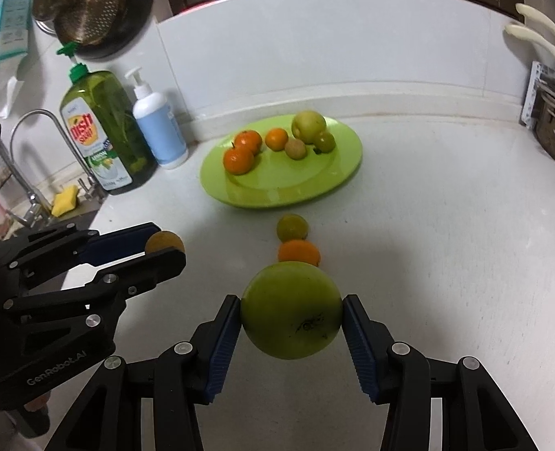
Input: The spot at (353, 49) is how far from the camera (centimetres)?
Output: From the lens, the spot at (353, 49) is about 32.3 centimetres away.
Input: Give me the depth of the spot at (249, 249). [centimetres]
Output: The spot at (249, 249) lies at roughly 25.4 centimetres from the camera.
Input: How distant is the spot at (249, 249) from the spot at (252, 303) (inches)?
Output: The estimated distance from the spot at (249, 249) to the spot at (252, 303) is 5.8 inches.
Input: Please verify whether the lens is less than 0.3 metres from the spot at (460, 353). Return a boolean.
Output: True
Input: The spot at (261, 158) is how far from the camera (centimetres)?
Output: The spot at (261, 158) sits 35.3 centimetres from the camera.
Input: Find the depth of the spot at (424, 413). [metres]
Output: From the viewpoint of this photo, the spot at (424, 413) is 0.042 metres away.
